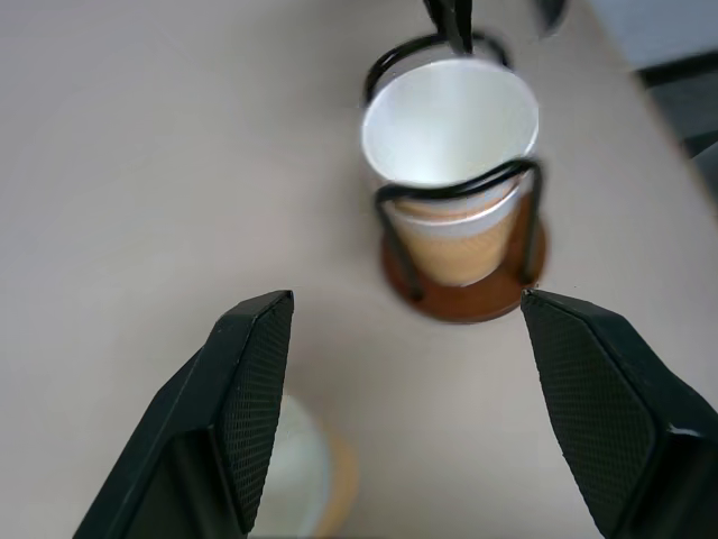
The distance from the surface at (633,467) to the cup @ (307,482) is 14.0 cm.
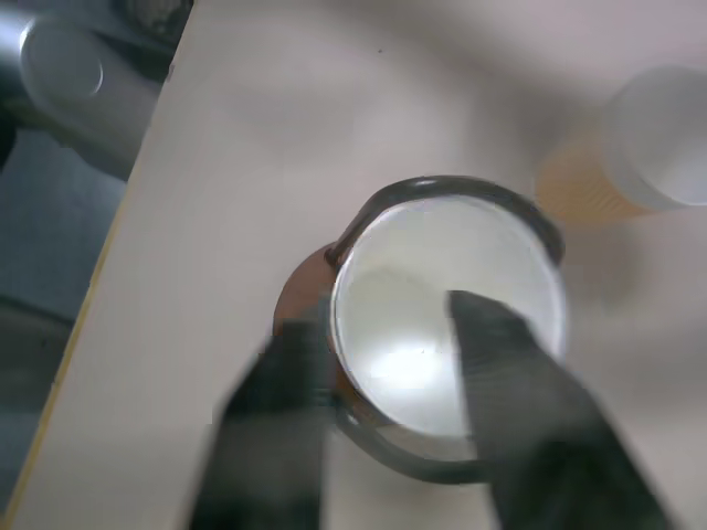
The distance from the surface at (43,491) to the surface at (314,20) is 30.4 cm.
